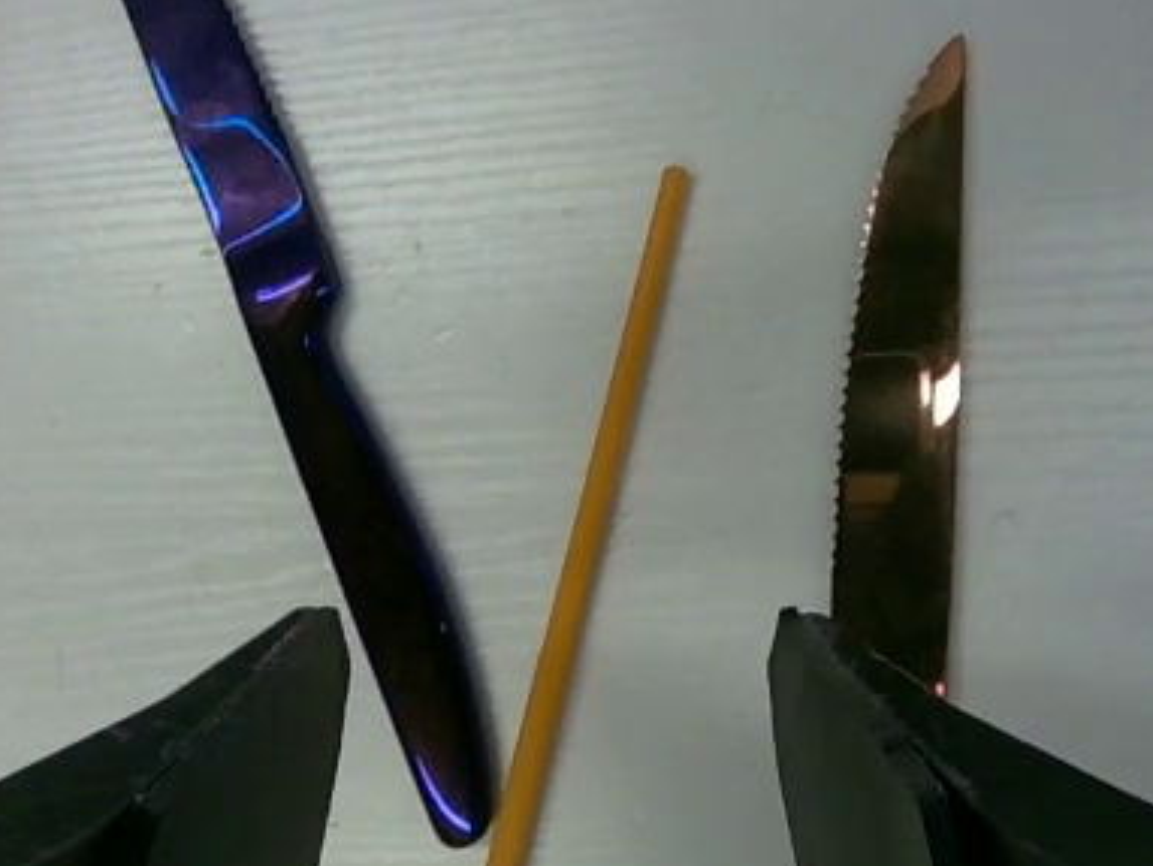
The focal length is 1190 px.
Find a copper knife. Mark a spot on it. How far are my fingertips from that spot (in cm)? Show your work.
Where the fingertips would meet: at (551, 638), depth ≈ 14.9 cm
Copper knife: at (910, 387), depth ≈ 19.3 cm
Forward = object depth - fingertip depth = 19.3 - 14.9 = 4.4 cm
Right of the fingertips ≈ 5.8 cm
Down from the fingertips ≈ -3.4 cm
Straight-line distance = sqrt(forward^2 + right^2 + down^2) = sqrt(4.4^2 + 5.8^2 + (-3.4)^2) = 8.0 cm
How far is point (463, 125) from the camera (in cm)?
20.7
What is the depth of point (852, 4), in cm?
19.3
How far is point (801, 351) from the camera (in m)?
0.198
